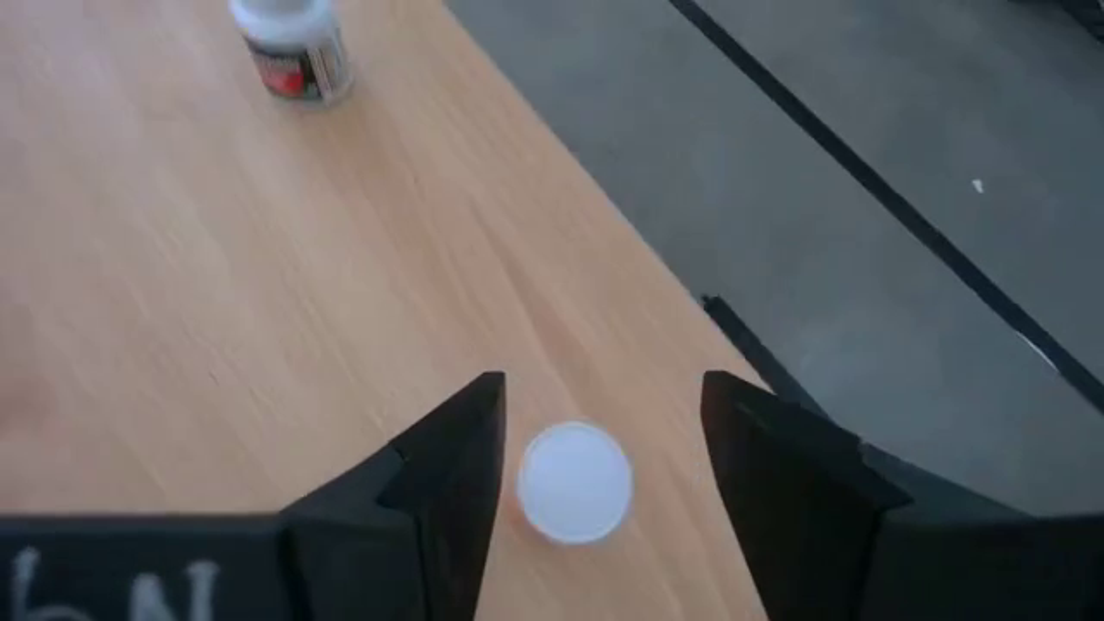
Question: Is the small bottle @ (288, 26) neither right of the centre nor in the exact middle of the photo?
Answer: yes

Question: Turn the image a quarter turn counterclockwise. Which of the white cap @ (577, 471) or the small bottle @ (288, 26) would then be further left?
Answer: the small bottle

Question: A caption banner slides in from one edge of the photo. From which edge, bottom or top, must it come to cover the small bottle @ (288, 26) before the white cap @ (577, 471)?
Answer: top

